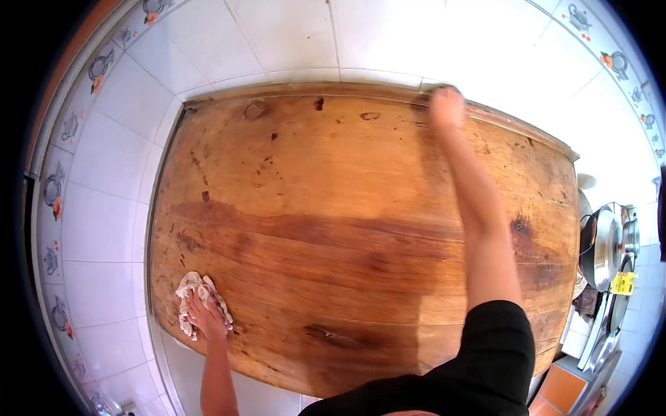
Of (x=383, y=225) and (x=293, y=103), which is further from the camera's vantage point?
(x=293, y=103)

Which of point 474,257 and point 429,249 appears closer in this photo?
point 474,257

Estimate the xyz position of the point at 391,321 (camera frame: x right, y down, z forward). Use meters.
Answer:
(0.088, 0.231, 0.407)

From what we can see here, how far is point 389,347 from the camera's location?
397mm

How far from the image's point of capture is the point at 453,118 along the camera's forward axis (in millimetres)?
379

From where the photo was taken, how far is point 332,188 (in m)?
0.46

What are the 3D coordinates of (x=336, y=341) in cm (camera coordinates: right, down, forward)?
(-3.1, 28.1, 40.4)

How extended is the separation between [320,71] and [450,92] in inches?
12.42

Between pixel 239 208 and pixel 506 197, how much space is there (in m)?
0.66

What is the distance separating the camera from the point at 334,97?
488 mm

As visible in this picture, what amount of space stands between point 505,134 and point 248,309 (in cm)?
81.9

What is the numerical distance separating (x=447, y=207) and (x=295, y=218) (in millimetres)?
336

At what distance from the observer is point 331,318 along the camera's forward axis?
0.41m

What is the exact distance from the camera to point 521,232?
0.42 metres

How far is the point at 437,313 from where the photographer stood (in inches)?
15.82

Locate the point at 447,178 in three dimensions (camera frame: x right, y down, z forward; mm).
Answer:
(221, -79, 447)

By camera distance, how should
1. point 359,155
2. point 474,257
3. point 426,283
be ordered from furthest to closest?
point 359,155 > point 426,283 > point 474,257

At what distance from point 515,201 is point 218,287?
0.79 metres

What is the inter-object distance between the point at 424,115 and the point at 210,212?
1.969 feet

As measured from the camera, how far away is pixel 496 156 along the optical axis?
1.473 ft

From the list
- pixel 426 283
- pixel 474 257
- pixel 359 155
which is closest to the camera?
pixel 474 257

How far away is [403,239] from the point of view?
0.43 m

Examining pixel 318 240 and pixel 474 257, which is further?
pixel 318 240
